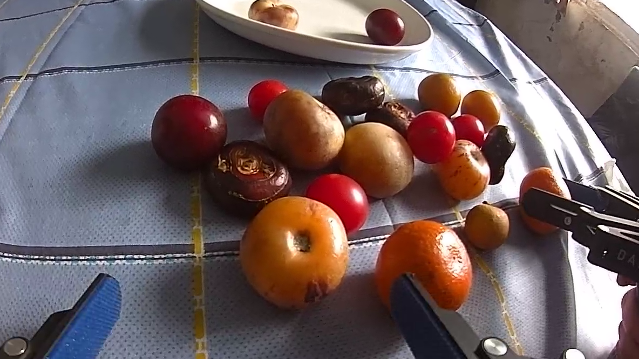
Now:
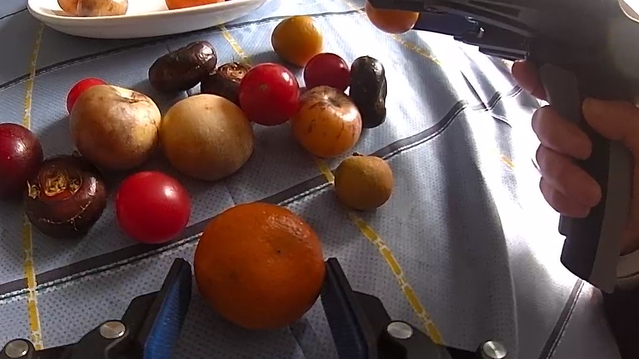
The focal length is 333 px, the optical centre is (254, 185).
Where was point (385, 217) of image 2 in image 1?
[496, 257]
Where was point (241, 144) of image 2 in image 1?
[408, 172]
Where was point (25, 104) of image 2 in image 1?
[192, 85]
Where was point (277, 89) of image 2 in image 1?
[442, 135]
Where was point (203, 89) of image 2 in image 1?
[371, 119]
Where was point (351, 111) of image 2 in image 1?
[485, 167]
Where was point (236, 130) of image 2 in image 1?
[407, 160]
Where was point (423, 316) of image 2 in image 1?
[514, 338]
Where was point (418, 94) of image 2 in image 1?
[523, 163]
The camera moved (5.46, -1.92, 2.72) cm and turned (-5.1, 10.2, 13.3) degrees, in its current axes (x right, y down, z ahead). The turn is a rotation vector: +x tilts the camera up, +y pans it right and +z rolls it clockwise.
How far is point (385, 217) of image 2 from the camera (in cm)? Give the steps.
In image 1: (496, 257)
Lens distortion: too large to triangulate
Depth by eye ≈ 15.9 cm
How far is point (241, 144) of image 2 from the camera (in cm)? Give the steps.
In image 1: (408, 172)
Lens distortion: too large to triangulate
Depth by eye ≈ 15.4 cm
